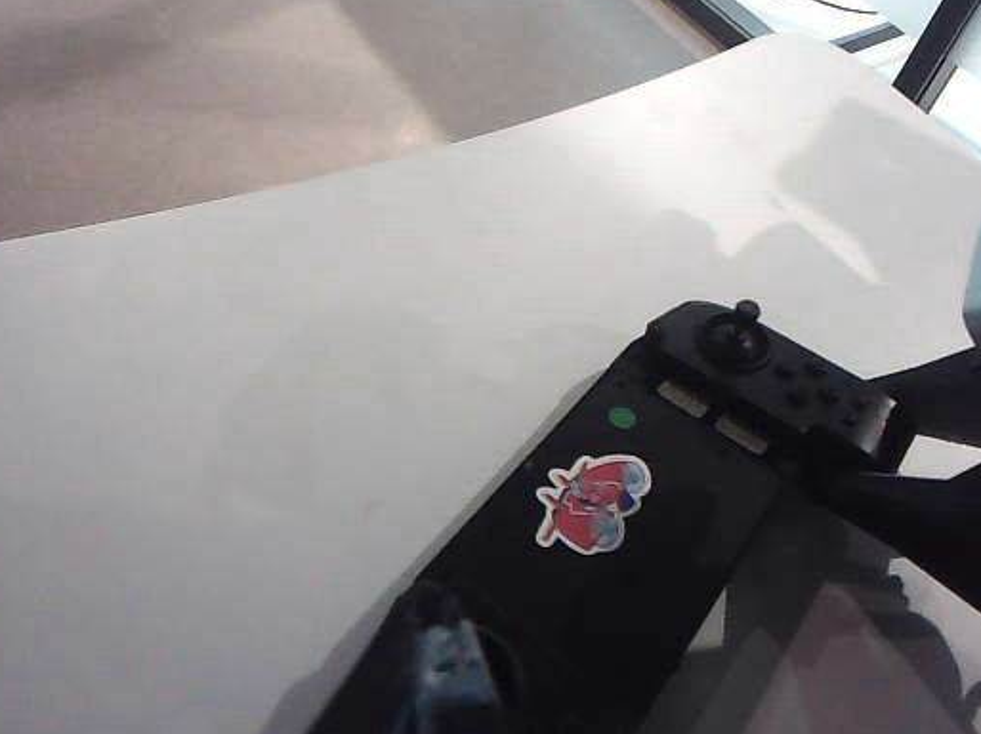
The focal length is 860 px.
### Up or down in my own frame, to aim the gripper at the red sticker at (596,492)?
Down.

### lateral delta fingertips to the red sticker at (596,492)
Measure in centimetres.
3.8 cm right.

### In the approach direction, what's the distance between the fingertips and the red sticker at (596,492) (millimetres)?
Approx. 166 mm.

